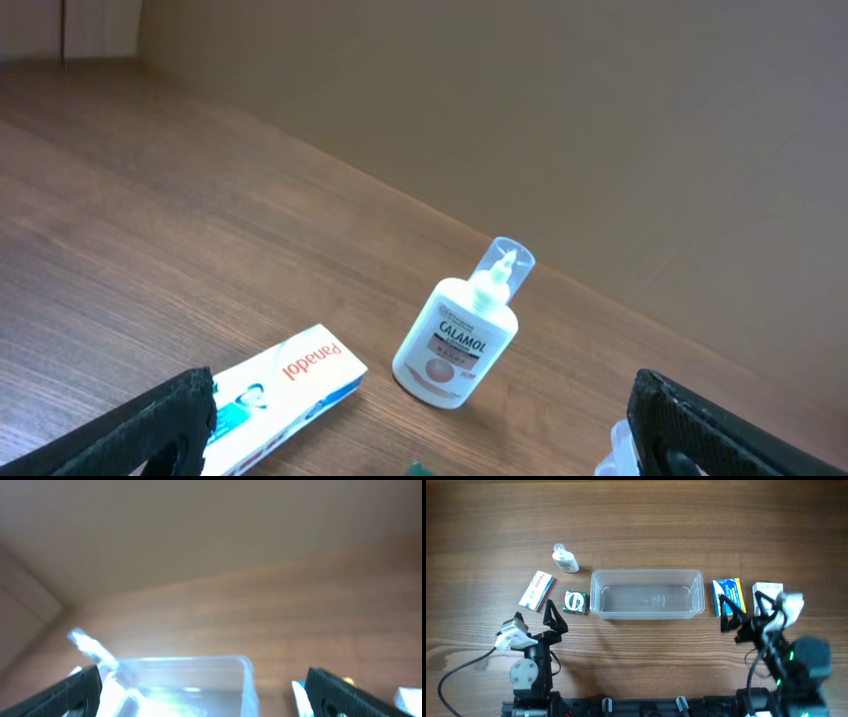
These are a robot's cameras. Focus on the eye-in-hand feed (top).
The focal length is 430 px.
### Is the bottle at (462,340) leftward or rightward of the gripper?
right

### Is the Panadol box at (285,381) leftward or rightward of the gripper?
left

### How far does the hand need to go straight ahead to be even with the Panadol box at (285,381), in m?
0.119m

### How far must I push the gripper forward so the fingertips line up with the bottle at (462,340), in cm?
15.9cm

